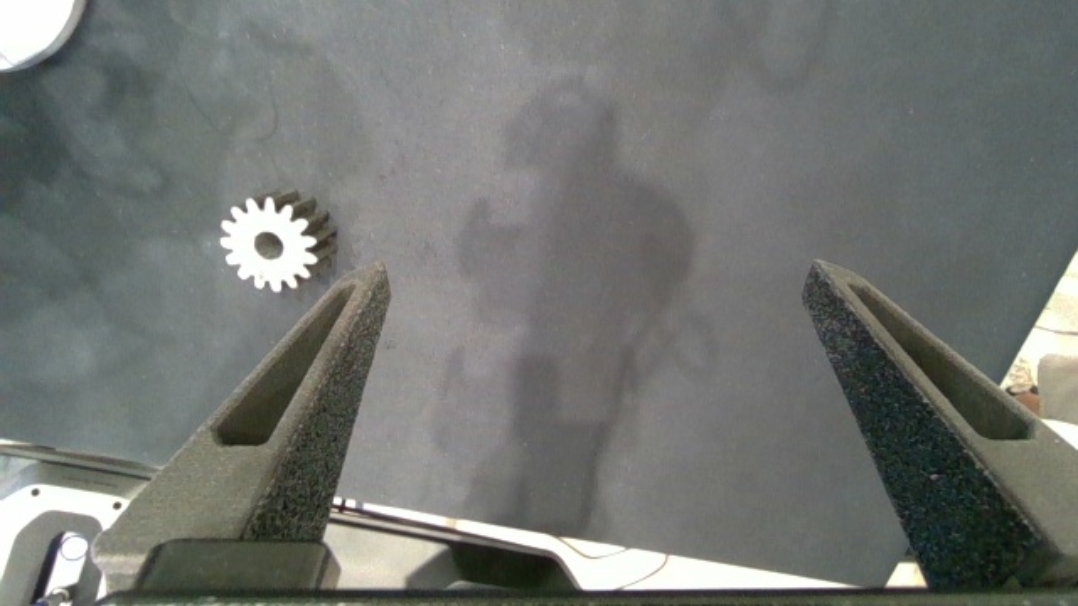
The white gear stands 3.0 centimetres high.
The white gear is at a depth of 29.0 centimetres.
